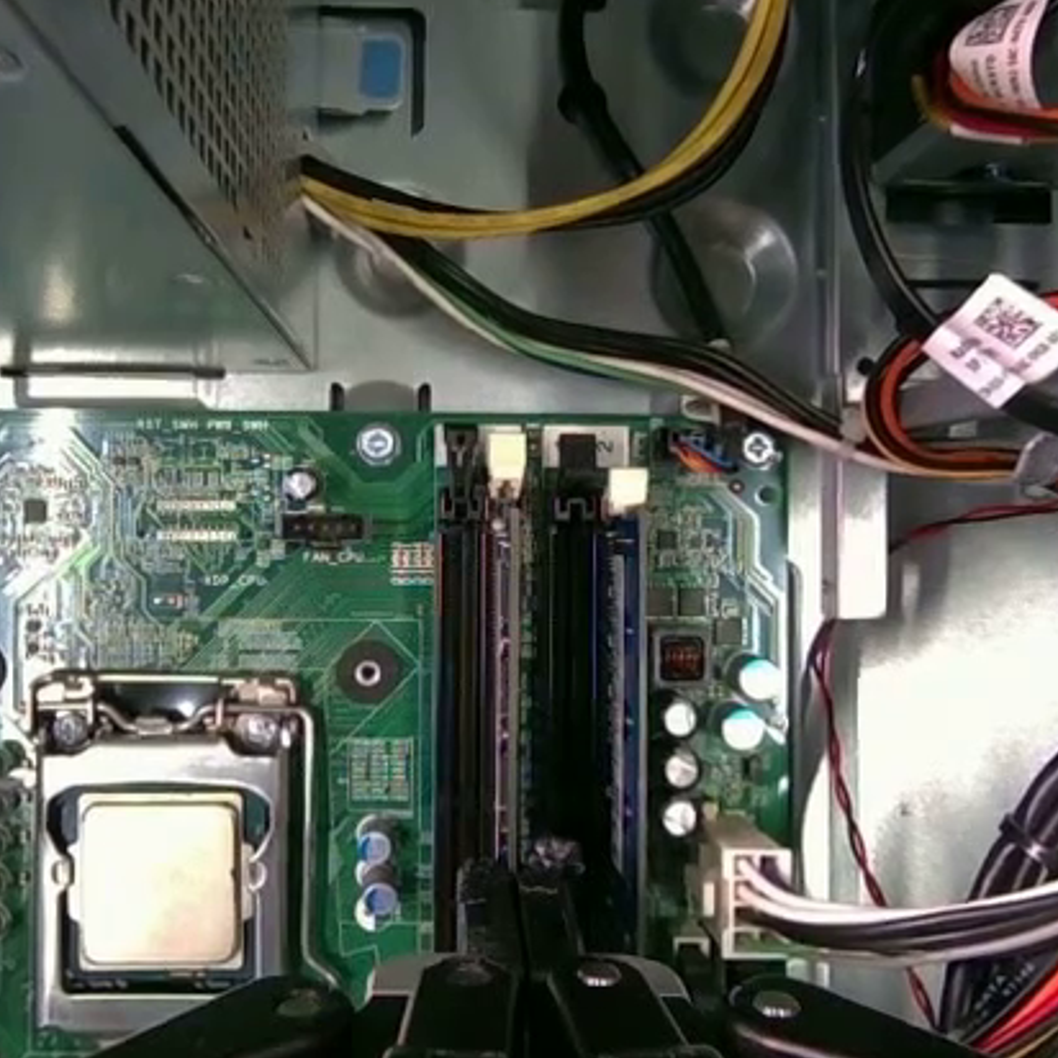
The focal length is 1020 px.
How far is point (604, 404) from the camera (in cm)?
20.2
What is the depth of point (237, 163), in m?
0.13
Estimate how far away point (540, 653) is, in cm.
18.8
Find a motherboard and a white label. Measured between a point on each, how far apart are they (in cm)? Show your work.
Motherboard: pixel (57, 725), depth ≈ 19.0 cm
White label: pixel (1005, 340), depth ≈ 12.3 cm
Gap in the image plane ≈ 15.4 cm
Depth gap = 19.0 − 12.3 = 6.7 cm
Straight-line distance = √(gap in the image plane² + depth gap²) = √(15.4² + 6.7²) = 16.8 cm
